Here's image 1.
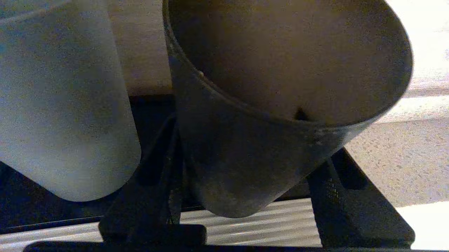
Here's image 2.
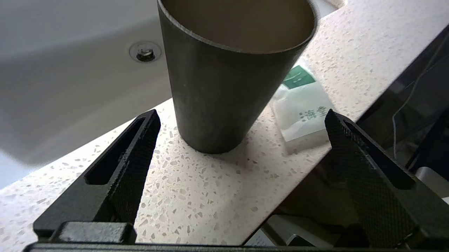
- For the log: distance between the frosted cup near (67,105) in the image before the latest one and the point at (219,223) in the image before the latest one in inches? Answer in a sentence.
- Taking depth into account, the frosted cup near (67,105) in the image before the latest one and the point at (219,223) in the image before the latest one are 4.0 inches apart.
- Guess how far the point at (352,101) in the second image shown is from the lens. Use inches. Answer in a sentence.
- The depth of the point at (352,101) in the second image shown is 9.4 inches.
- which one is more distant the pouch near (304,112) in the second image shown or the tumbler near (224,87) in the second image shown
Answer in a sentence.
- Looking at the pouch near (304,112) in the second image shown and the tumbler near (224,87) in the second image shown, the one further back is the pouch.
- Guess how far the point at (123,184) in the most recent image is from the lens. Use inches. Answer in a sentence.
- From the lens, the point at (123,184) in the most recent image is about 3.2 inches away.
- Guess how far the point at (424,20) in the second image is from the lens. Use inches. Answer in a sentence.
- From where the picture was taken, the point at (424,20) in the second image is about 13.8 inches away.
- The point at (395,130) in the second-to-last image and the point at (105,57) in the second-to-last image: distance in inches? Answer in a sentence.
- The estimated distance from the point at (105,57) in the second-to-last image to the point at (395,130) in the second-to-last image is 12.9 inches.
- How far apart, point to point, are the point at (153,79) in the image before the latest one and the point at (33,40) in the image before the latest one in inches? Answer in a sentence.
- The point at (153,79) in the image before the latest one and the point at (33,40) in the image before the latest one are 5.6 inches apart.
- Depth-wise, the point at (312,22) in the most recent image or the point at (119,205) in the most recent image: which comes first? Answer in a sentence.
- Of the point at (312,22) in the most recent image and the point at (119,205) in the most recent image, the camera is closer to the point at (119,205) in the most recent image.
